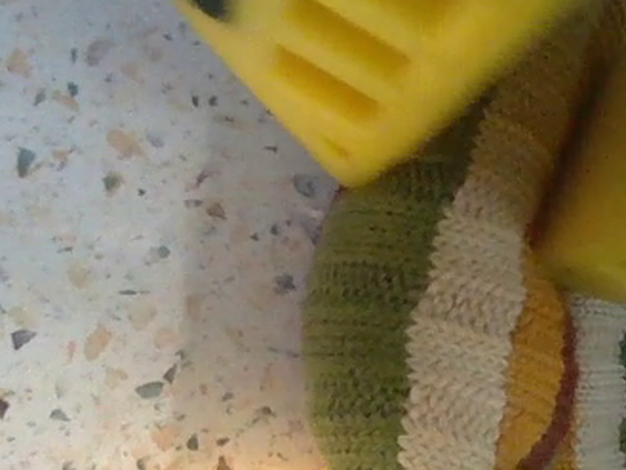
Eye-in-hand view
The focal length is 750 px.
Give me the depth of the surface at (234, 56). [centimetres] Roughly 7.3 cm from the viewpoint.
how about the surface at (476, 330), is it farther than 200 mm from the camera no
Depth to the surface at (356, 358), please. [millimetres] Depth: 81 mm.
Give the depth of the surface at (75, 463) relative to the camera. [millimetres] About 96 mm from the camera.
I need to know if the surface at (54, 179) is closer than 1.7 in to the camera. no
